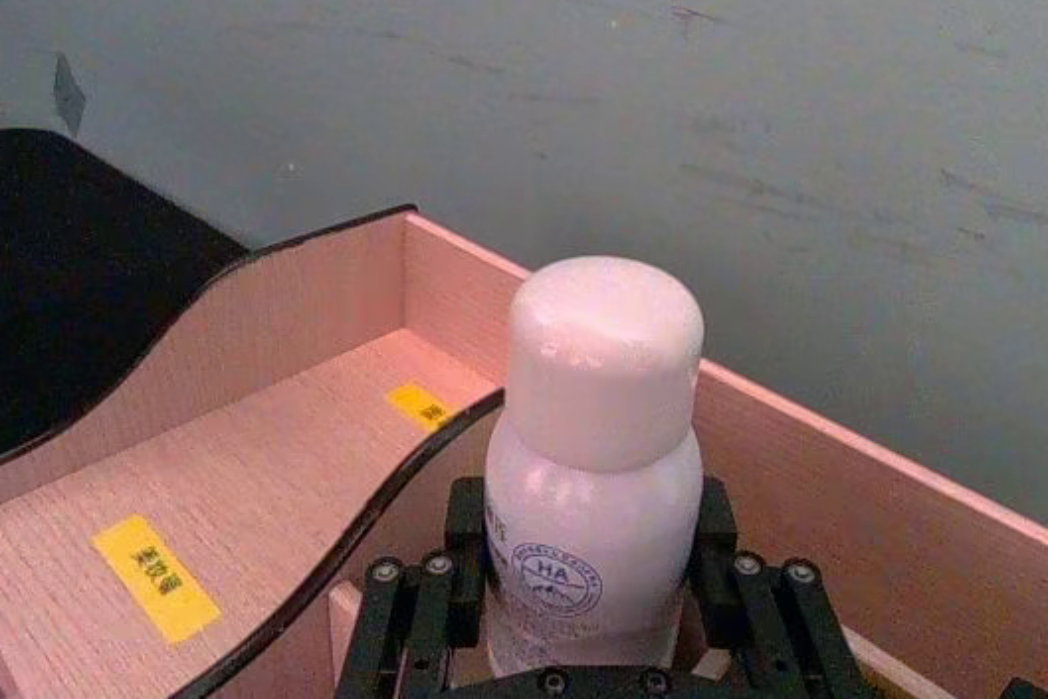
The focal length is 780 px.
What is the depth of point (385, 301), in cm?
32.7
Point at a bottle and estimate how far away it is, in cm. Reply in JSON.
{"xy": [597, 418], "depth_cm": 12.2}
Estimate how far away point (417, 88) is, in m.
0.409
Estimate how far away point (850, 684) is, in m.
0.113
